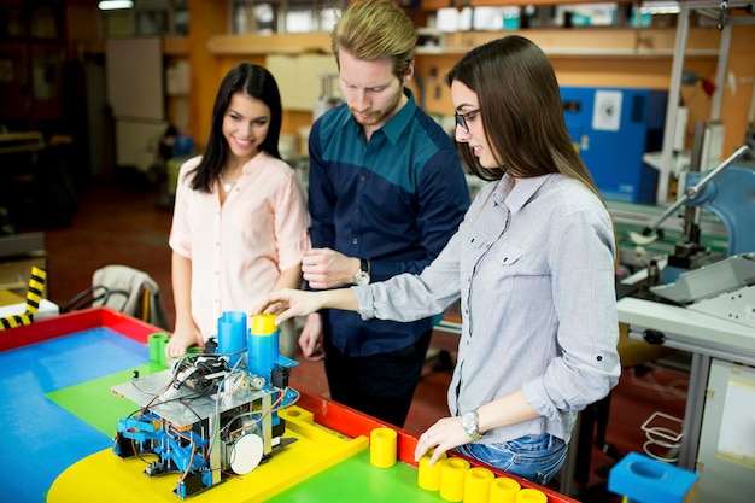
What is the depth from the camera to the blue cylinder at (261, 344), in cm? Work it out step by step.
Opposite edges: (268, 313), (266, 384)
Real size parallel to the image plane ≈ 13.2 cm
Apparent size = √((268 - 266)² + (384 - 313)²) = 71 px
Focal length ≈ 680 px
Depth = focal length · real size / apparent size = 680 · 13.2 / 71 = 126.4 cm
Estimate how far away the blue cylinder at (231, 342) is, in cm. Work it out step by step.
Opposite edges: (232, 311), (231, 367)
Real size parallel to the image plane ≈ 10.9 cm
Apparent size = √((232 - 231)² + (367 - 311)²) = 56 px
Depth = focal length · real size / apparent size = 680 · 10.9 / 56 = 132.4 cm
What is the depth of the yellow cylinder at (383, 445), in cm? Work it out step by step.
Opposite edges: (383, 426), (383, 468)
Real size parallel to the image plane ≈ 8.0 cm
Apparent size = 468 - 426 = 42 px
Depth = focal length · real size / apparent size = 680 · 8.0 / 42 = 129.5 cm
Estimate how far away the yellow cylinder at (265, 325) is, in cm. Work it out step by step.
Opposite edges: (250, 327), (277, 327)
Real size parallel to the image plane ≈ 5.0 cm
Apparent size = 277 - 250 = 27 px
Depth = focal length · real size / apparent size = 680 · 5.0 / 27 = 125.9 cm
